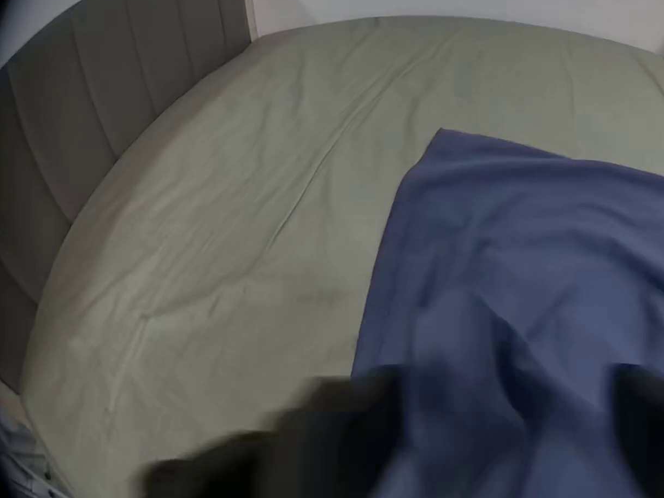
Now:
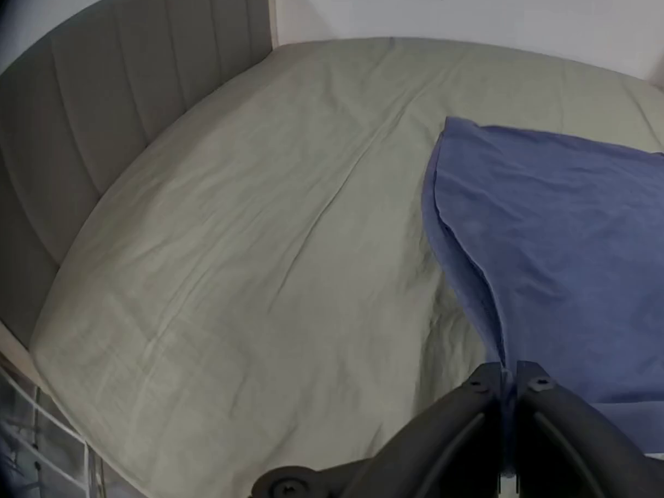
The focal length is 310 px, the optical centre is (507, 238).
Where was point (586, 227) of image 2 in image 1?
[615, 238]
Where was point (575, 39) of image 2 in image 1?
[579, 10]
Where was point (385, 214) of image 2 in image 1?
[348, 234]
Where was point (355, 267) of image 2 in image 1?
[309, 314]
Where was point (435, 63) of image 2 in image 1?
[423, 39]
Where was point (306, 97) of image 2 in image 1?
[274, 89]
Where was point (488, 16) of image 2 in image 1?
out of view
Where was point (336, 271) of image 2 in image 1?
[286, 321]
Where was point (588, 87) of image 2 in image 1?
[598, 60]
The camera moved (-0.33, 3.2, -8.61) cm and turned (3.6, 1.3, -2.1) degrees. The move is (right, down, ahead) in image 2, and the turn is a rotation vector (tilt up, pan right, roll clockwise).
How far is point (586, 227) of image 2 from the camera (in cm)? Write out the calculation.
In image 1: (615, 238)
Lens distortion: small
With the camera's turn undone = (615, 238) rotated by (-3.6, -1.3, 2.1) degrees = (607, 261)
Parallax in y = 261 - 227 = 34 px
Pixels from centre = 261 - 238 = 23 px
Depth = (focal length * move down - pixels from centre * move ahead) / parallax = (310 * 3.2 - 23 * (-8.61)) / 34 = (992 - (-198.03)) / 34 = 1190.03 / 34 = 35.0 cm
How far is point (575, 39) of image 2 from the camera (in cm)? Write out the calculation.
In image 1: (579, 10)
Lens distortion: too large to triangulate
Depth by eye ~ 93.2 cm
